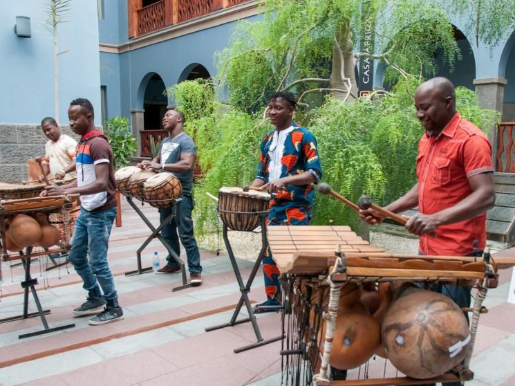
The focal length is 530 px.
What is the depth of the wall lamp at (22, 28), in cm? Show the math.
Endpoints: (22, 15), (22, 38)
True size ~ 38.4 cm
Size in pixels = 38 - 15 = 23 px
Distance from the camera = focal length * true size / size in pixels = 530 * 38.4 / 23 = 884.9 cm
